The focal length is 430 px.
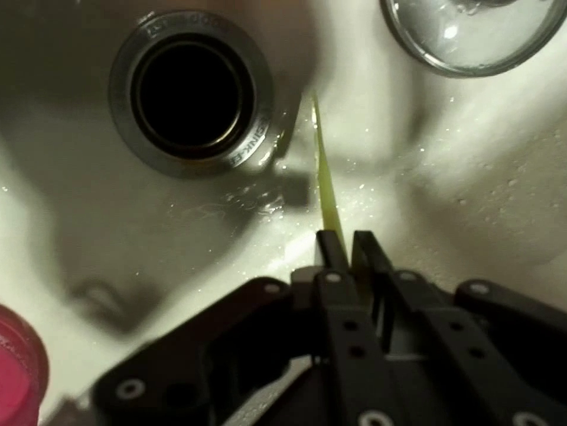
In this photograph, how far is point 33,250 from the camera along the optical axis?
0.961 feet

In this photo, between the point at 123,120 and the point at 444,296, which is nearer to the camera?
the point at 444,296

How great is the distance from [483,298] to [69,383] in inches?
12.32

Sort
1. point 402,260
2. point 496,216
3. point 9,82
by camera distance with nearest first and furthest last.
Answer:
point 9,82 → point 496,216 → point 402,260

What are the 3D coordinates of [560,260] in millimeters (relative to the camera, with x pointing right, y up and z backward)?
(160, -28, -259)

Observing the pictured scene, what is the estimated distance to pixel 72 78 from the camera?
277mm

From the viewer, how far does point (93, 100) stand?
28.4 cm

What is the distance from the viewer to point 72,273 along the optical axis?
12.00 inches

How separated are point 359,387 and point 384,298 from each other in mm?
61

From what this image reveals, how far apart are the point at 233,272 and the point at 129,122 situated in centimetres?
13.5

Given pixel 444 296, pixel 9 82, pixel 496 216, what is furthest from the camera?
pixel 496 216

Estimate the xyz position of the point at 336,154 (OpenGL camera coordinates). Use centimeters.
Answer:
(4.1, 4.5, -33.7)

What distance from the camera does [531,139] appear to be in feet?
1.070

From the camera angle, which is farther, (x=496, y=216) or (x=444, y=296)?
(x=496, y=216)

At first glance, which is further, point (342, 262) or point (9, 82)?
point (9, 82)

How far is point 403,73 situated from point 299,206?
0.415 ft

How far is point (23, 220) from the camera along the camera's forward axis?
11.29 inches

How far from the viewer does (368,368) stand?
83mm

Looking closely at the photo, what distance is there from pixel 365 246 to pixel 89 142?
8.56 inches

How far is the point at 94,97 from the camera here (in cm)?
28.3

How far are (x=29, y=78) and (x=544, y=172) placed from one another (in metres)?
0.344

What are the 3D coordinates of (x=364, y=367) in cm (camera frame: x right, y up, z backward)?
(1.6, -3.0, -8.4)

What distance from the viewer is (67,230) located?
11.71 inches
